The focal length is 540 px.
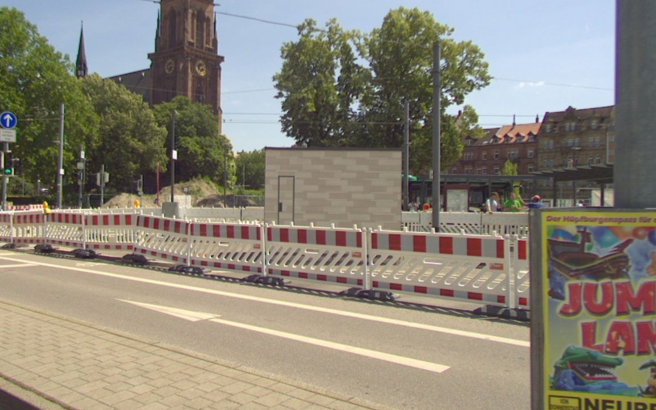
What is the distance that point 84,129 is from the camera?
53.8m

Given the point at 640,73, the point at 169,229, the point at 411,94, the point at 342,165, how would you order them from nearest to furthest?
the point at 640,73, the point at 169,229, the point at 342,165, the point at 411,94

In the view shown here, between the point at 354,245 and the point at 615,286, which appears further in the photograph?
the point at 615,286

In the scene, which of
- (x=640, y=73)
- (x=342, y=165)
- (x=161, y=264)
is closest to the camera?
(x=640, y=73)

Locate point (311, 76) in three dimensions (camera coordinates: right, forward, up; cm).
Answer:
(-175, 5640, 1295)

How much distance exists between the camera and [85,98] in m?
58.6

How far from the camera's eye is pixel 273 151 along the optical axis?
14735 millimetres

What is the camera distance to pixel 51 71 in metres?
51.6

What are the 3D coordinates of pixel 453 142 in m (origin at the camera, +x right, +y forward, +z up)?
(11.83, 54.34, 5.83)

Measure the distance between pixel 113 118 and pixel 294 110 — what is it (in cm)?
2254

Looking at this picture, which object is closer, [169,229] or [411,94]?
[169,229]

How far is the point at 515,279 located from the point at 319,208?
4.97 m

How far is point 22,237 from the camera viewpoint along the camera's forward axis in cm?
1553

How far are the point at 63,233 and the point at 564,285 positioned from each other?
16722 millimetres

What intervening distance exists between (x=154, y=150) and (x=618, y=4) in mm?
65586

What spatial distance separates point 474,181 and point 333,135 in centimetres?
3013

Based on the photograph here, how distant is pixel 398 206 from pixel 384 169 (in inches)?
41.3

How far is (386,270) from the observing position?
45.0 feet

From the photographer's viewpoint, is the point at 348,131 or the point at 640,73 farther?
the point at 348,131

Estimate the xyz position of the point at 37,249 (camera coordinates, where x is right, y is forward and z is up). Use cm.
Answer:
(-832, 1463, -127)

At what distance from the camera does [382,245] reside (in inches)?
346

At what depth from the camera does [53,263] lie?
12224mm

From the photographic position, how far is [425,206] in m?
20.4
